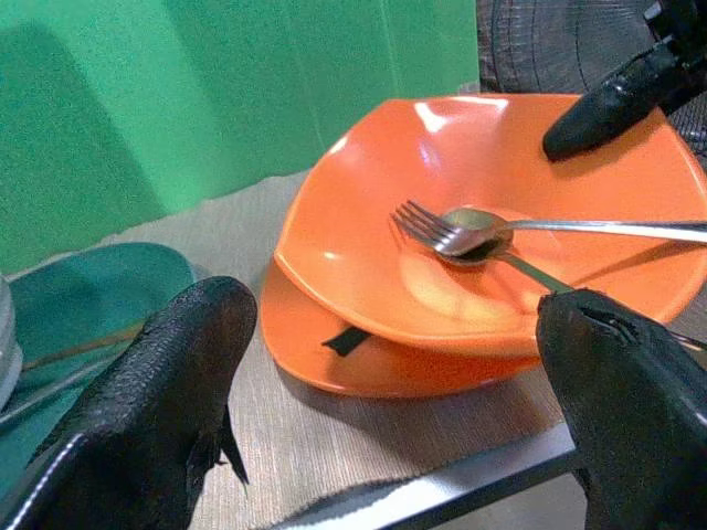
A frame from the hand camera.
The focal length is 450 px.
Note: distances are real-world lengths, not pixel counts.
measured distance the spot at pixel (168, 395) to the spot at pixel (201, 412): 1 cm
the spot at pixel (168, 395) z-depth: 6 cm
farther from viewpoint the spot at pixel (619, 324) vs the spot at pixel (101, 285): the spot at pixel (101, 285)
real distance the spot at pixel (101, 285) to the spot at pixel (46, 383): 9 cm
